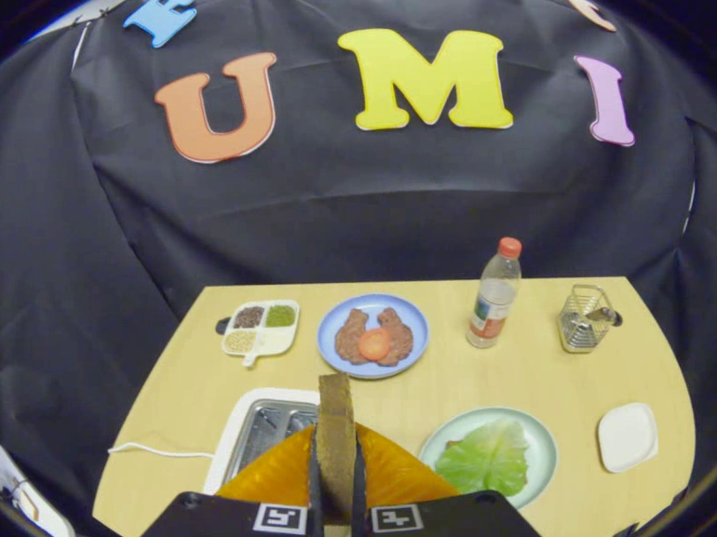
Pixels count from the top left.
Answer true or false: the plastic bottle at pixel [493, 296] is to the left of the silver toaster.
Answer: False
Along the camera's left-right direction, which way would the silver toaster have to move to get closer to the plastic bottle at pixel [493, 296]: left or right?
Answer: Right
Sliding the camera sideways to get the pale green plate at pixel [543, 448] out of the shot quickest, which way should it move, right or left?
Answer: Left
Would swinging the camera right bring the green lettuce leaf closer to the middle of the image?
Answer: Yes
